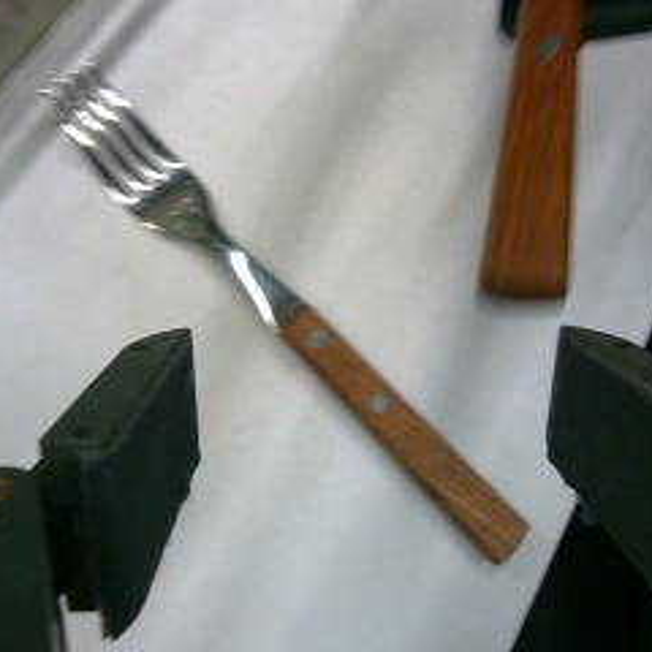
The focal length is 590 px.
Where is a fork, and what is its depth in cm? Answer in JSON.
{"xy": [153, 186], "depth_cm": 19.6}
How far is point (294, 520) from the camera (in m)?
0.180
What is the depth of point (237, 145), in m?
0.206
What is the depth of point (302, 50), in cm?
22.0
